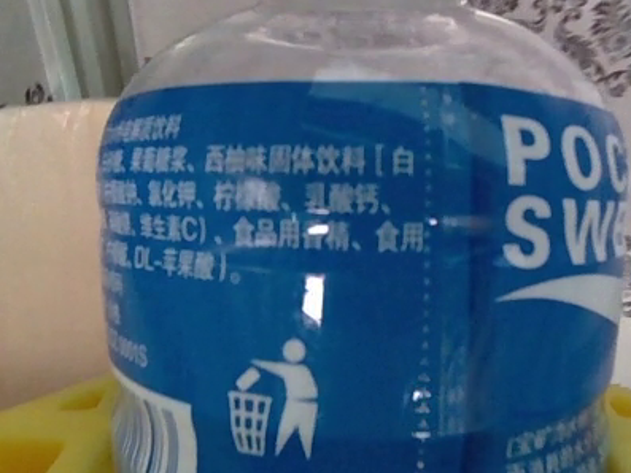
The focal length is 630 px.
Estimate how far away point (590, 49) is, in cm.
27.2
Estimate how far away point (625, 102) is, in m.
0.281
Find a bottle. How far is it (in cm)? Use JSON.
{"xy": [364, 184], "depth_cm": 5.0}
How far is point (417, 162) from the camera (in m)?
0.050
